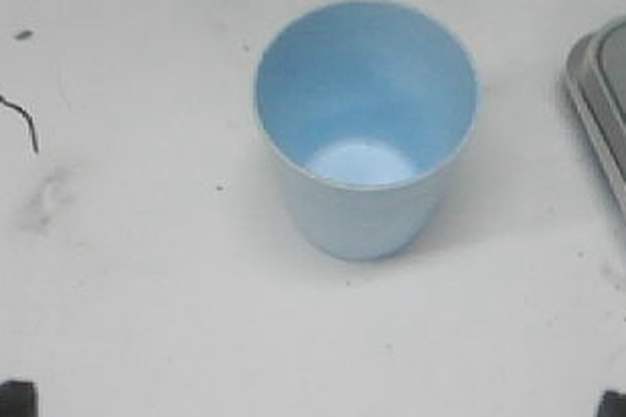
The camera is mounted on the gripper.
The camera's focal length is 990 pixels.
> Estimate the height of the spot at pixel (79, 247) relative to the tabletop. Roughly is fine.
0 mm
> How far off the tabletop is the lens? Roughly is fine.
356 mm
